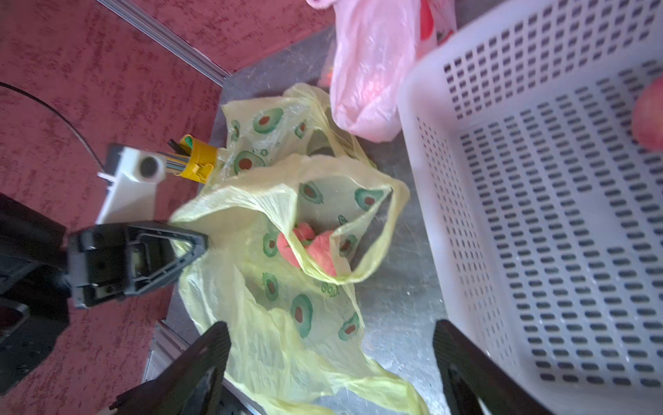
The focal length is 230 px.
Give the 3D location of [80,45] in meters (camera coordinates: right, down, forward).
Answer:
(-0.558, -0.331, 0.523)

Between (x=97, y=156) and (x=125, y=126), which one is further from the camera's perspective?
(x=125, y=126)

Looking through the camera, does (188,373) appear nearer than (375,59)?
Yes

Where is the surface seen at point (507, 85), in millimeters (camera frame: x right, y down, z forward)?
(202, -123, 261)

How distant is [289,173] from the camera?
21.4cm

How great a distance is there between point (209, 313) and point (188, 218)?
0.284ft

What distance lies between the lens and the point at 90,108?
0.540m

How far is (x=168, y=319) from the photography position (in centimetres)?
62.9

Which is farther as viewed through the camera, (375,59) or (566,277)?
(375,59)

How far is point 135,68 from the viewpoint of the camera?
1.984 ft

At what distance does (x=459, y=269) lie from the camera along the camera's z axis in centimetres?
19.9

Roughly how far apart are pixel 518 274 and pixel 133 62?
2.912 ft

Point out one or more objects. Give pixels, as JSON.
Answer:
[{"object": "crinkly translucent yellow-green plastic bag", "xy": [286, 323]}]

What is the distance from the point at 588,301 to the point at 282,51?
27.32 inches

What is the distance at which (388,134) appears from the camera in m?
0.308

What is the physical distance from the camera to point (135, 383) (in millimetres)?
631

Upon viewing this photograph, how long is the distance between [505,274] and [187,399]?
0.294 meters

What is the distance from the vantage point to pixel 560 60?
237mm
